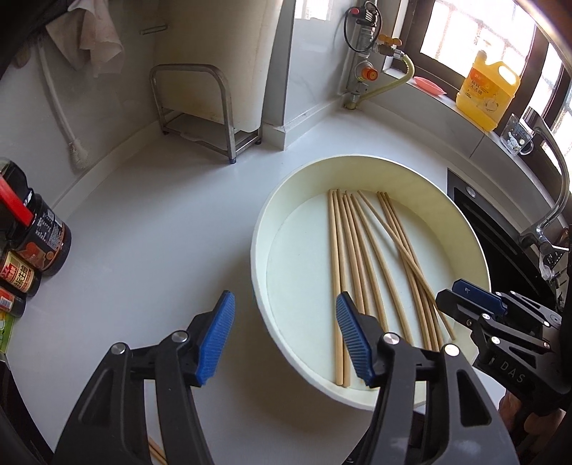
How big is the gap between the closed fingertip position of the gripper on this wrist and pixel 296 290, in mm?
92

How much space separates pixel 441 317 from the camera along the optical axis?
20.3 cm

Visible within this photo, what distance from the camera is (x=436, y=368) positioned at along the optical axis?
59mm

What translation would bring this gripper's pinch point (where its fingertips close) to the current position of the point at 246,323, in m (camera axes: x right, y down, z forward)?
(-0.042, 0.056, 0.093)

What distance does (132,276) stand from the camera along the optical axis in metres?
0.234

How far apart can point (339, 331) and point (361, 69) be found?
524 mm

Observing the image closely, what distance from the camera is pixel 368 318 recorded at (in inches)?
3.53

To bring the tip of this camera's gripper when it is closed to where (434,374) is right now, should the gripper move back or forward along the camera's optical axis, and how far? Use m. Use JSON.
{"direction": "back", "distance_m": 0.072}

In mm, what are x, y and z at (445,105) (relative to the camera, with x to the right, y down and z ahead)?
(404, -337, 360)

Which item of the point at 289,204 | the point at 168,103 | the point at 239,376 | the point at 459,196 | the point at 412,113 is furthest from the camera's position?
the point at 412,113

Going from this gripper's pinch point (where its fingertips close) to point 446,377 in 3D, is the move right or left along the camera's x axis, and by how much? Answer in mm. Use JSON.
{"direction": "right", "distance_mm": 56}

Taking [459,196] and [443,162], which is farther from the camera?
[443,162]

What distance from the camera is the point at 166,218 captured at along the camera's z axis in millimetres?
283

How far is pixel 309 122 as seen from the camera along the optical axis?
15.69 inches

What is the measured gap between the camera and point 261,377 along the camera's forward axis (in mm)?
195

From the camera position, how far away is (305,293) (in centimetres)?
22.0

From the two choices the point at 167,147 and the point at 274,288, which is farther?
the point at 167,147

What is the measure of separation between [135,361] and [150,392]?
0.609ft

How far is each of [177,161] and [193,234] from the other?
0.559 feet

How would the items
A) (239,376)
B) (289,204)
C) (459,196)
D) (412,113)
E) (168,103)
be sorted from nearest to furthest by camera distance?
(239,376)
(289,204)
(168,103)
(459,196)
(412,113)

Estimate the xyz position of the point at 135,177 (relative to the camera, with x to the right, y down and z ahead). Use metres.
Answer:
(-0.276, -0.115, 0.322)

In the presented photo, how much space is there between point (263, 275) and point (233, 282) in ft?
0.204

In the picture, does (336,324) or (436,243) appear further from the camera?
(436,243)

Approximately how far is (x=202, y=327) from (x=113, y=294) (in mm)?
235

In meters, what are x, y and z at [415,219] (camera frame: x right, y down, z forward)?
(0.195, -0.030, 0.286)

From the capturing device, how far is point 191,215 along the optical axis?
289 millimetres

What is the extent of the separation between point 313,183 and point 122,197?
31.7 centimetres
